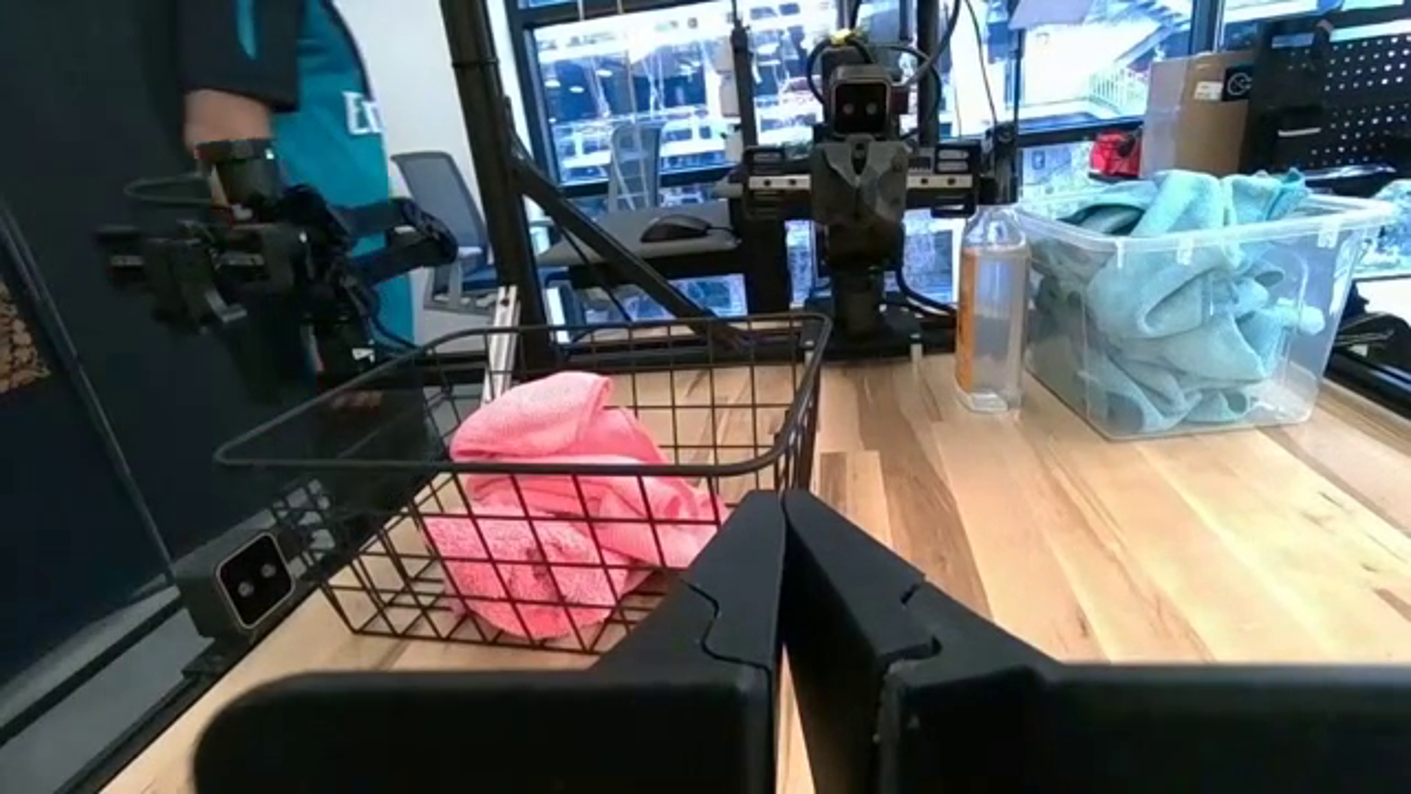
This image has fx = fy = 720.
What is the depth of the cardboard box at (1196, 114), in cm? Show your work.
Physical span ≈ 27.7 cm
Endpoints: (1147, 110), (1244, 118)
Span in pixels = √((1244 - 1147)² + (118 - 110)²) = 97 px
Depth = focal length × physical span / span in pixels = 720 × 27.7 / 97 = 205.6 cm
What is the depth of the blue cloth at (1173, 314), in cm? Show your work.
Physical span ≈ 17.8 cm
Endpoints: (1159, 175), (1185, 421)
Span in pixels = √((1185 - 1159)² + (421 - 175)²) = 247 px
Depth = focal length × physical span / span in pixels = 720 × 17.8 / 247 = 51.9 cm
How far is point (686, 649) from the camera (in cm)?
6.0
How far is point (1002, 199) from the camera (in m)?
0.53
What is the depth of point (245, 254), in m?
0.66
